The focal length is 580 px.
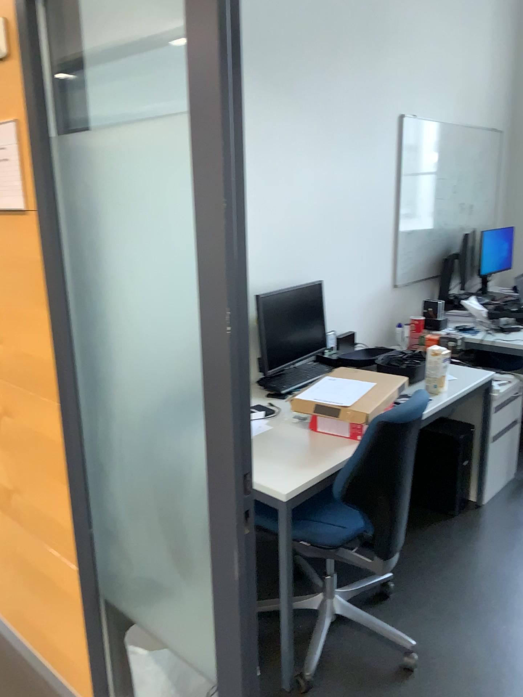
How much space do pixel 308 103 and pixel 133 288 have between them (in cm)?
196

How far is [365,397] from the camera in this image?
2.12m

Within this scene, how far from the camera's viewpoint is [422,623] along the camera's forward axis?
2195mm

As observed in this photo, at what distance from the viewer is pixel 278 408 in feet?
7.36

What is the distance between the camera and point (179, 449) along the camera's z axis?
1.15 metres

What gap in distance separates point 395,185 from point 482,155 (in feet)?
3.86

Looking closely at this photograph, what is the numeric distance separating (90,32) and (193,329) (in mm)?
1322

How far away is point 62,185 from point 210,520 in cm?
85

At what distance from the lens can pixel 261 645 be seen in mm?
2057

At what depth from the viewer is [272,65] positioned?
101 inches

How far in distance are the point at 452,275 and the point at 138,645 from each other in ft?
10.4

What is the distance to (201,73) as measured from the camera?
0.93 meters

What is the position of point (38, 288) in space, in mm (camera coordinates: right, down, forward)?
(-624, -147, 1625)

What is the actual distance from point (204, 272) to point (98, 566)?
1058mm

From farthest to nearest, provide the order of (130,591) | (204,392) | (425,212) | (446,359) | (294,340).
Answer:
(425,212) > (446,359) > (294,340) > (130,591) > (204,392)

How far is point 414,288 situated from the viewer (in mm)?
3904

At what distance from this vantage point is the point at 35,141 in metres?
1.34

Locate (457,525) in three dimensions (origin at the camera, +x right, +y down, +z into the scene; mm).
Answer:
(978, 916, 2869)

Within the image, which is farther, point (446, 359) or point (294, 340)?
point (446, 359)

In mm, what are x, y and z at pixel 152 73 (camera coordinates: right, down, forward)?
(-393, -974, 2107)

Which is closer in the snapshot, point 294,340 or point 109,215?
point 109,215

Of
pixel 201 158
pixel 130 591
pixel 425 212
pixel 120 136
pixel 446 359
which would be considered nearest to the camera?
pixel 201 158

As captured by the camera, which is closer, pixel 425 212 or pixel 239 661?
pixel 239 661
